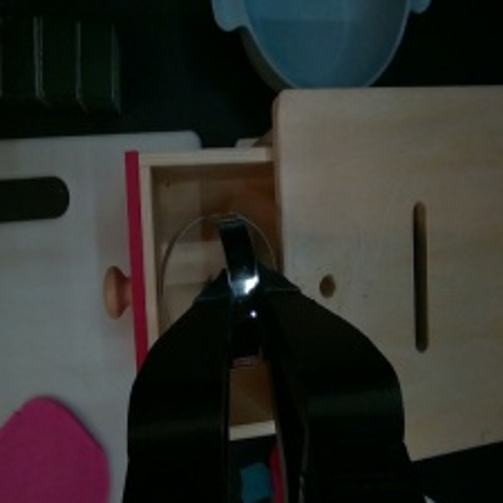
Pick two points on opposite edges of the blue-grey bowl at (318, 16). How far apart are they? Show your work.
Real size ~ 12.7 cm
Edge pixels: (217, 24), (405, 24)
Apparent size = 405 - 217 = 188 px
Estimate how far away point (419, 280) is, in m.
0.185
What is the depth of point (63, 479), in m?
0.253
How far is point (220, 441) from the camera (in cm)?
7.1
